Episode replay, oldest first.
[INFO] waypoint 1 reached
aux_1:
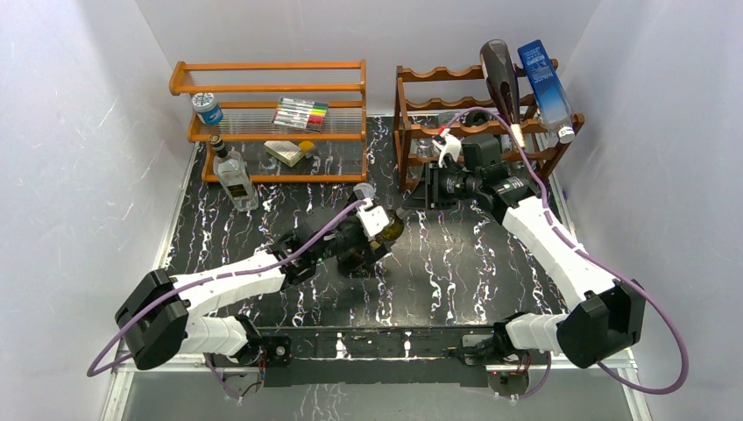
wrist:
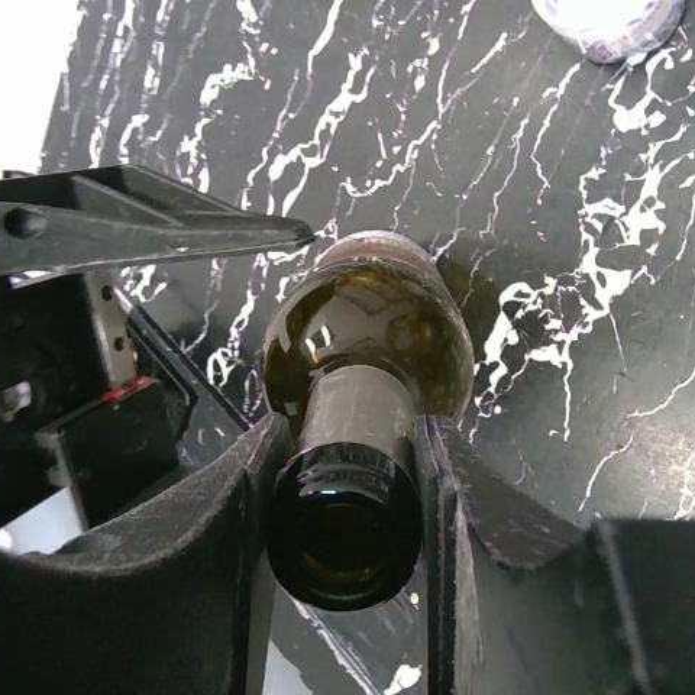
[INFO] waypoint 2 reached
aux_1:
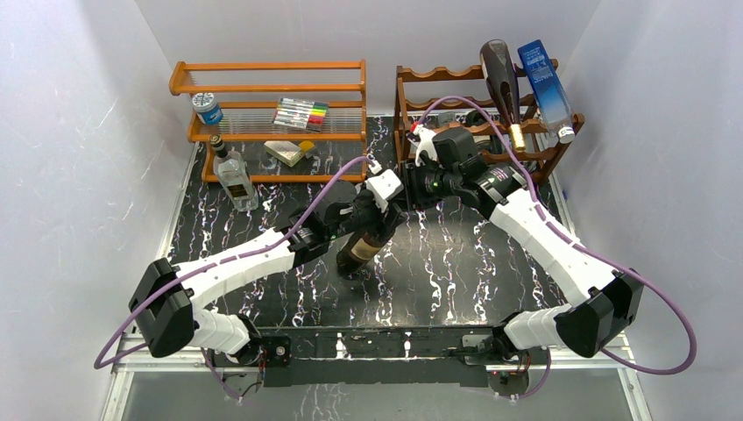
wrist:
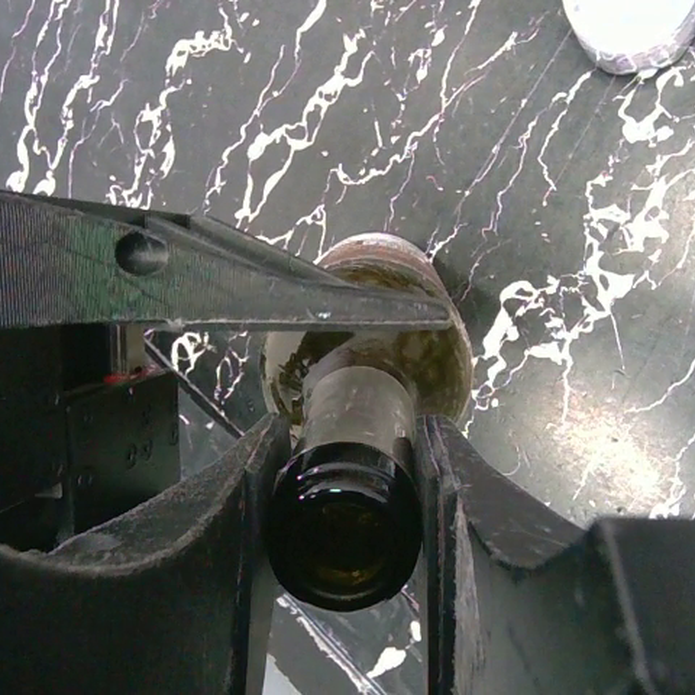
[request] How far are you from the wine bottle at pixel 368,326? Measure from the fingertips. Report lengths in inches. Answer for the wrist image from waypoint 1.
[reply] Approx. 1.8in
